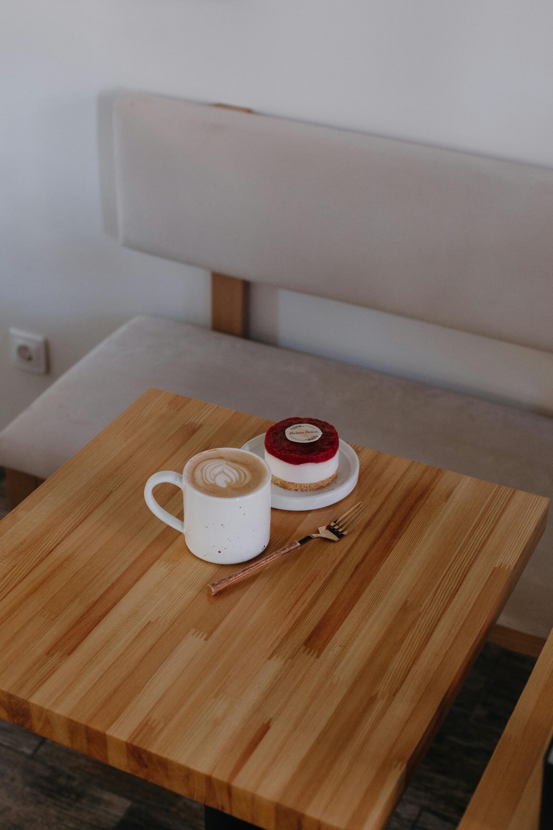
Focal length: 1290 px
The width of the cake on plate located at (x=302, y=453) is 0.08 meters.
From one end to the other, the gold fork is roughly 0.18 meters.
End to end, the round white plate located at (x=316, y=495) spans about 0.12 meters.
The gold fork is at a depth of 1.28 meters.
